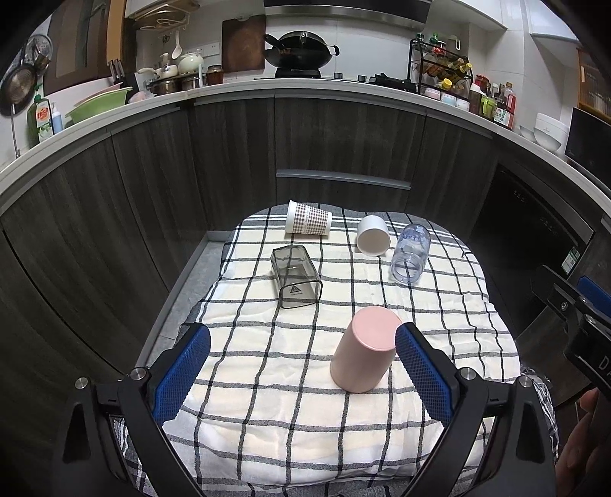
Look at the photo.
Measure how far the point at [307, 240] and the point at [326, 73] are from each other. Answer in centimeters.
118.7 centimeters

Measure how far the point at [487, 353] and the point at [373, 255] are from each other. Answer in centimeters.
30.2 centimeters

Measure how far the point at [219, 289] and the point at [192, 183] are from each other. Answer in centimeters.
77.8 centimeters

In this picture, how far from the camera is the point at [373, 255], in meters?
0.470 meters

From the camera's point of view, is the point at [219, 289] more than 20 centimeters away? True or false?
true

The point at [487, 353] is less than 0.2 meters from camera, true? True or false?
false

